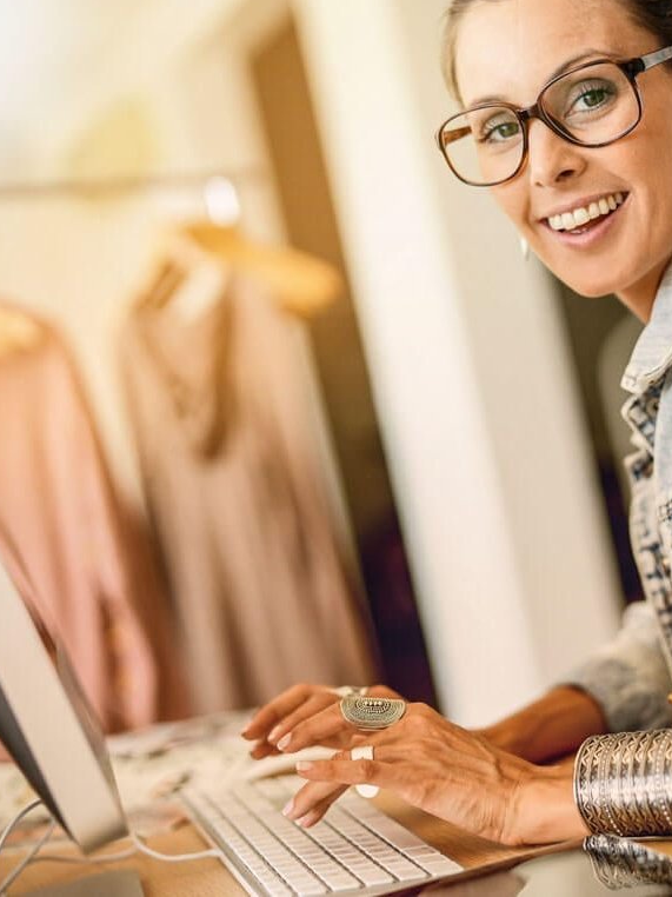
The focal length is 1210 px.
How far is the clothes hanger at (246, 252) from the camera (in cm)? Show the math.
Opposite edges: (195, 185), (342, 279)
Real size: about 32.6 cm
Size in the image = sqrt((342 - 195)^2 + (279 - 185)^2) = 174 px
Distance from the camera = focal length * real size / size in the image = 1210 * 32.6 / 174 = 226.7 cm
